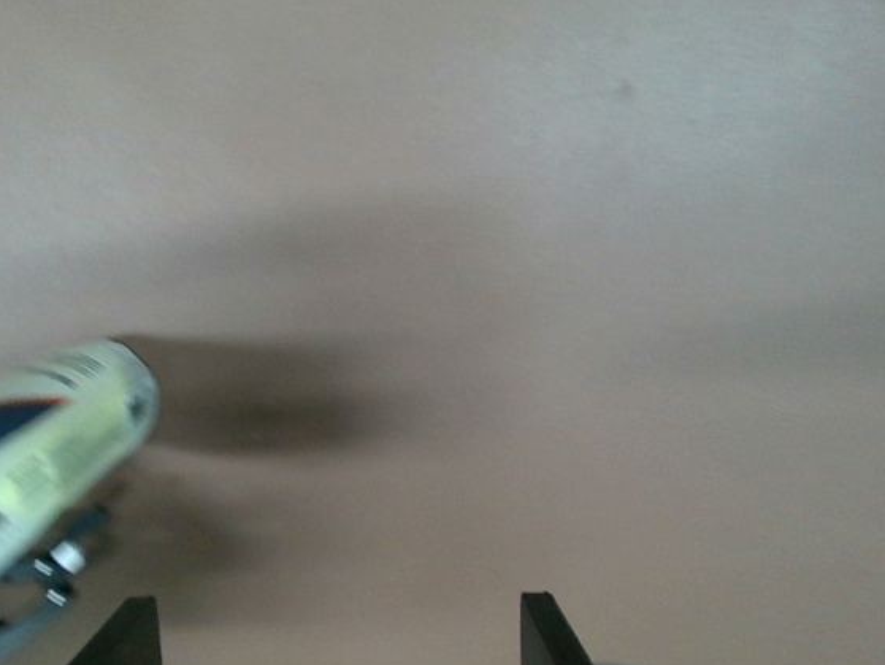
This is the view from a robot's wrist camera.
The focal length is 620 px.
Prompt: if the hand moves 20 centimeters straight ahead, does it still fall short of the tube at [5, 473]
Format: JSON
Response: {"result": false}

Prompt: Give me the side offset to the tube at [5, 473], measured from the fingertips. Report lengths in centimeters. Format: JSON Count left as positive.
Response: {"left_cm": 15.1}

